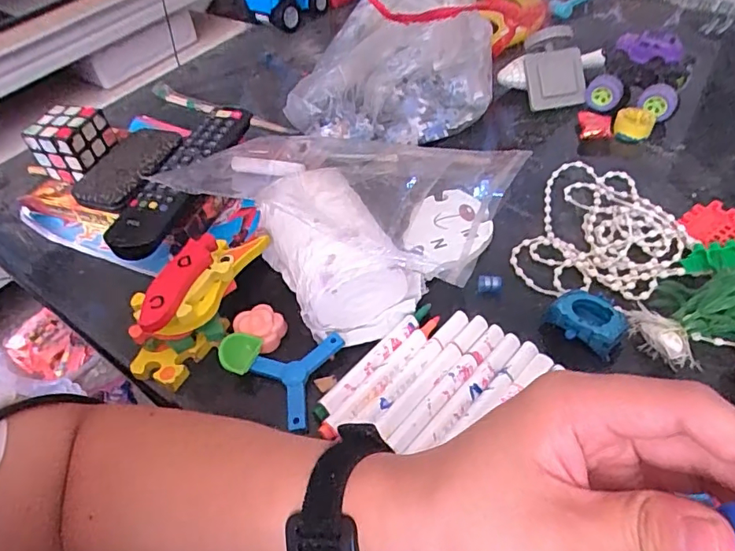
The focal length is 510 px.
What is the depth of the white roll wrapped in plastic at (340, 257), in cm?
37.5
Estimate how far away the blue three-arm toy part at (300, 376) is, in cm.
34.0
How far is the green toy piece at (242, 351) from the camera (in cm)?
34.7
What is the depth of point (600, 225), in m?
0.390
